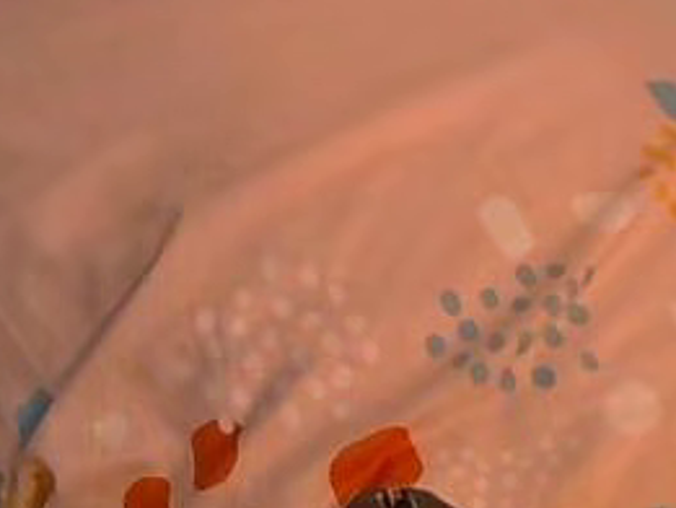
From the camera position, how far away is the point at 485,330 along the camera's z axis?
0.328m

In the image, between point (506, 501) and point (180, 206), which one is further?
point (180, 206)

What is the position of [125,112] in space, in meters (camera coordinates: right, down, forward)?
(-0.075, -0.050, 0.380)

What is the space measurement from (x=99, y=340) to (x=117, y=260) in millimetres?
28

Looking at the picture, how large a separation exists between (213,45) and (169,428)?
0.152 meters

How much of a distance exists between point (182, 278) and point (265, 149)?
56mm

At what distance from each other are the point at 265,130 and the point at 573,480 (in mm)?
157

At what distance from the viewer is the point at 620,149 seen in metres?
0.375

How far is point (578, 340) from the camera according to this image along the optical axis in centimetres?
32.8

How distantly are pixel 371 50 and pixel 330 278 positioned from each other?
0.104m

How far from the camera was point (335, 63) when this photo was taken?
391 millimetres

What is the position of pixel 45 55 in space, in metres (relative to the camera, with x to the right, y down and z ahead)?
(-0.111, -0.075, 0.407)

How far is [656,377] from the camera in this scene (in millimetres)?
323

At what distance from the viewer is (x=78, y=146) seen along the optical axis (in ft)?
1.233

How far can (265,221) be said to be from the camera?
344 mm

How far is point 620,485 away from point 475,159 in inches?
4.80

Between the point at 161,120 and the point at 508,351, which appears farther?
the point at 161,120

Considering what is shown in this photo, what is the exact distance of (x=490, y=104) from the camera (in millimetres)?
380

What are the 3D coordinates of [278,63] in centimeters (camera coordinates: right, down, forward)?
(-2.1, -6.9, 39.0)

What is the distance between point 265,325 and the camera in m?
0.329
